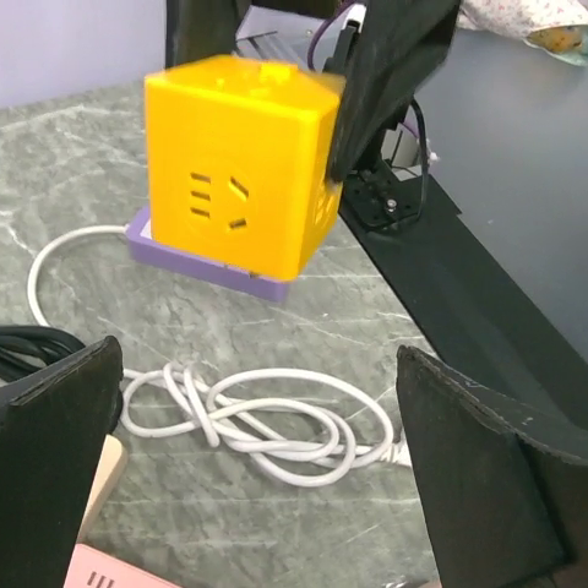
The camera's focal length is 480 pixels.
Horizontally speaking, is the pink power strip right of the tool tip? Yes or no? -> no
